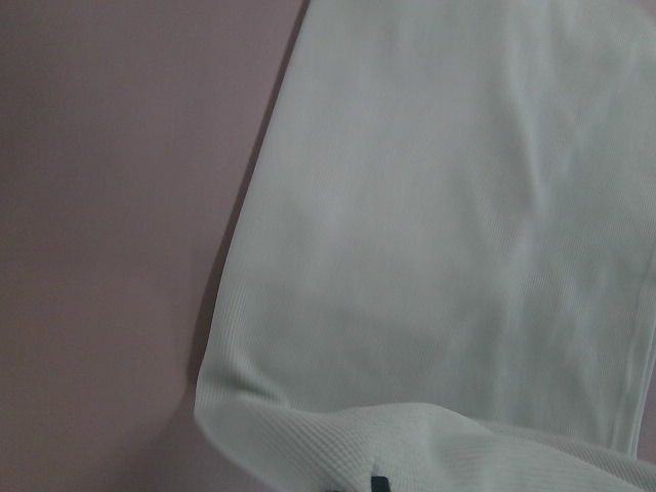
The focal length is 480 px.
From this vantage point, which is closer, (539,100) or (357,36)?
(357,36)

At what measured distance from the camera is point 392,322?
0.966 feet

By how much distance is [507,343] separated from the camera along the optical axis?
32.2 centimetres

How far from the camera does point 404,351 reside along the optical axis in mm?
297

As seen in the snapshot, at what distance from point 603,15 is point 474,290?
24.9 centimetres

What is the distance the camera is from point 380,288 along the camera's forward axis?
0.294m

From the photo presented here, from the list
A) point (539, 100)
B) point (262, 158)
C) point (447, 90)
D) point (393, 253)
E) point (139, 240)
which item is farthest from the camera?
point (539, 100)

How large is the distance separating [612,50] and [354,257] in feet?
0.907

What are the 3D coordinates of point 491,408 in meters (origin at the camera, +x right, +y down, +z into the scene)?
(0.108, 0.106, 0.315)

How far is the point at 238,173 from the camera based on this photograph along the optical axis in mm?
275

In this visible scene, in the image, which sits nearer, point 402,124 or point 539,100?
point 402,124

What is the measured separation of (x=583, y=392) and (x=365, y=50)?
0.282 metres

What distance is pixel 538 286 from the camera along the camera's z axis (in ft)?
1.097

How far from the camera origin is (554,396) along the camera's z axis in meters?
0.334

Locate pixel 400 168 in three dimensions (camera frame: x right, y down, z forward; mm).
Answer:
(46, -52, 307)

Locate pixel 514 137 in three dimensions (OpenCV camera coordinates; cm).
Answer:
(13.2, -7.9, 33.8)

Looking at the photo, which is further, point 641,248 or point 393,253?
point 641,248

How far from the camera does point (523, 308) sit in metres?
0.328

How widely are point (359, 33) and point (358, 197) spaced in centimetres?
10.6

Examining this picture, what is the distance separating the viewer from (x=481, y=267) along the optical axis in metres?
0.318

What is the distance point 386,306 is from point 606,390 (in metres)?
0.190

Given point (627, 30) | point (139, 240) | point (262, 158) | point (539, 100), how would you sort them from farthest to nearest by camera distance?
point (627, 30) > point (539, 100) > point (262, 158) > point (139, 240)

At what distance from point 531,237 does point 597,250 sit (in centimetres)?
6.1
